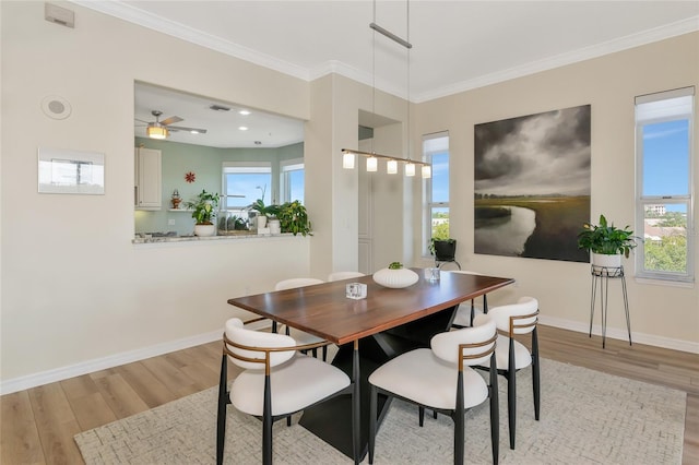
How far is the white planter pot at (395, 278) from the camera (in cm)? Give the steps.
Edge pixels: (372, 278), (419, 278)
Actual size: about 32.5 cm
Size in pixels = 419 - 372 = 47 px
Focal length: about 380 px
Depth = focal length * actual size / size in pixels = 380 * 32.5 / 47 = 262.8 cm
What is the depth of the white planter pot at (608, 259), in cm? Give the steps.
Edge pixels: (591, 260), (622, 261)
Actual size: about 29.7 cm
Size in pixels = sqrt((622 - 591)^2 + (261 - 260)^2) = 31 px
Depth = focal length * actual size / size in pixels = 380 * 29.7 / 31 = 364.1 cm
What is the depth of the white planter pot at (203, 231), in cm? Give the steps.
Edge pixels: (194, 230), (215, 230)
Actual size: about 22.5 cm
Size in pixels = 215 - 194 = 21 px
Depth = focal length * actual size / size in pixels = 380 * 22.5 / 21 = 407.1 cm
